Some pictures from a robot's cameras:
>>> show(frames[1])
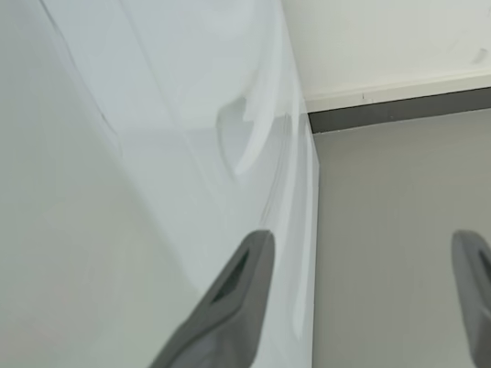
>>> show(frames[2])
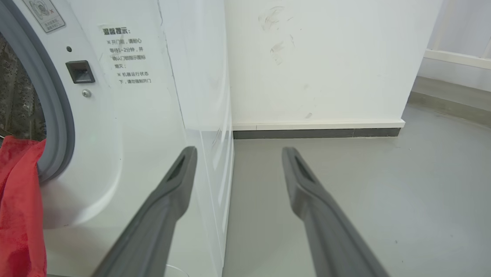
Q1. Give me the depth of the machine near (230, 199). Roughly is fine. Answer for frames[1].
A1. Looks like 31 cm.

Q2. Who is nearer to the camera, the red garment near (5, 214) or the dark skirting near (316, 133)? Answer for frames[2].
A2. The red garment.

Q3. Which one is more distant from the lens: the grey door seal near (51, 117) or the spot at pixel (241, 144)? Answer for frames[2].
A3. The spot at pixel (241, 144), it's more distant.

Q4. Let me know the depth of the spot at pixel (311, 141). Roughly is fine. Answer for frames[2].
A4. Roughly 92 cm.

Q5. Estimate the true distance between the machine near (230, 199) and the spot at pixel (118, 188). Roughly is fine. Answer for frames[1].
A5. Around 11 cm.

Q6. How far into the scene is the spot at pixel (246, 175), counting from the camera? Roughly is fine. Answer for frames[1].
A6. 36 cm or so.

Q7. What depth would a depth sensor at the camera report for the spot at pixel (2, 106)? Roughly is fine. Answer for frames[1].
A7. Depth: 19 cm.

